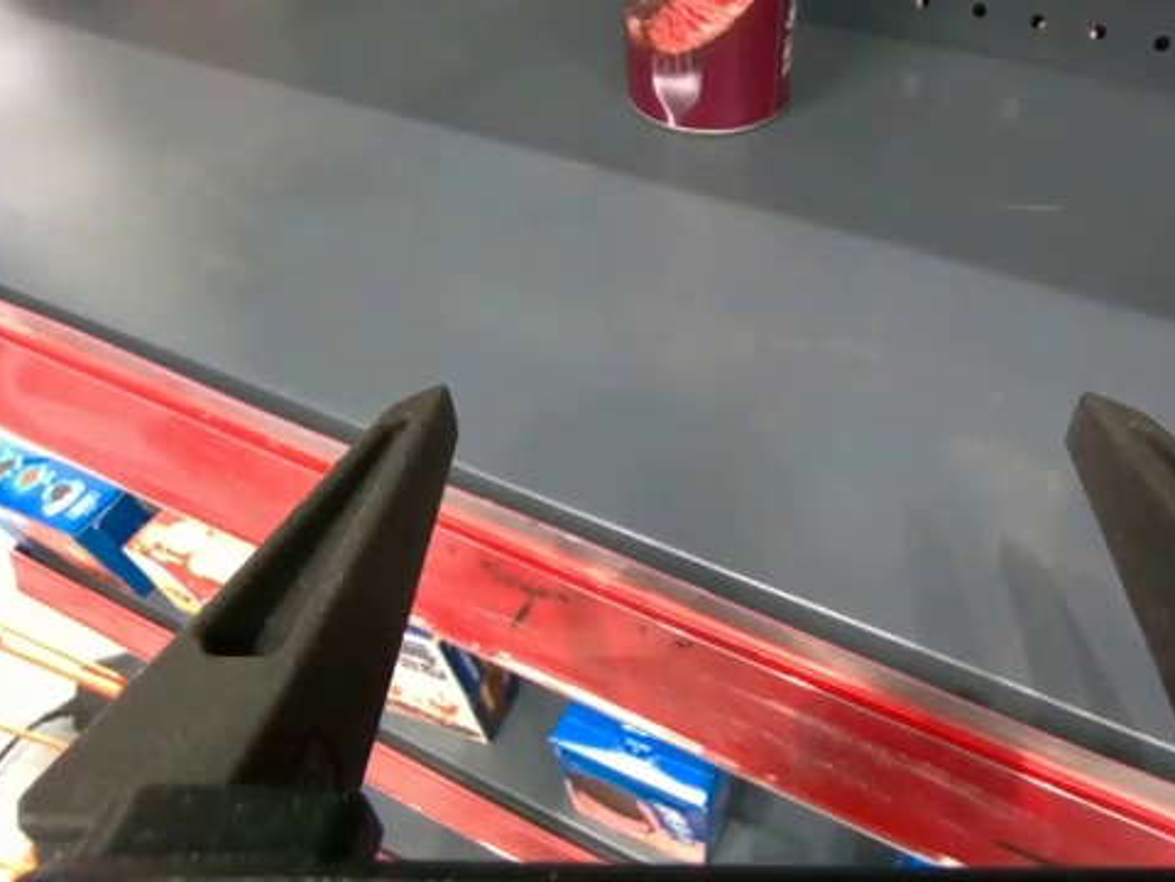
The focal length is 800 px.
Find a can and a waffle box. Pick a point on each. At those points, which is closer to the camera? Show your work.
Can: at (706, 45), depth: about 26.3 cm
Waffle box: at (647, 787), depth: about 41.1 cm
Depths: 26.3 < 41.1
Answer: can
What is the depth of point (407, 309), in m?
0.215
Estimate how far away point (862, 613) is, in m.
0.158
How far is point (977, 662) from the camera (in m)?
0.151
